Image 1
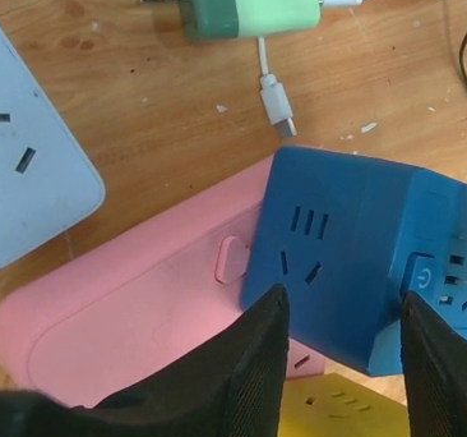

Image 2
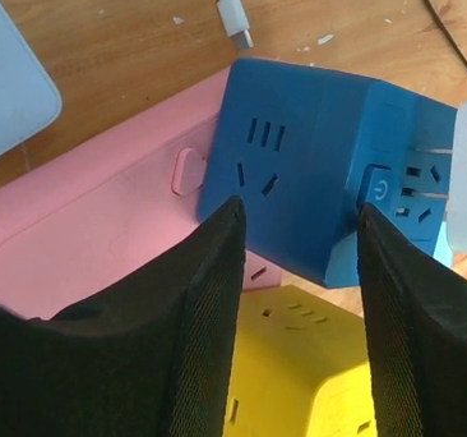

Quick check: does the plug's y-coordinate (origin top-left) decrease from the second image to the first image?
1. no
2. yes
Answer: 1
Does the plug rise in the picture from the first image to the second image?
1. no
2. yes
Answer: 2
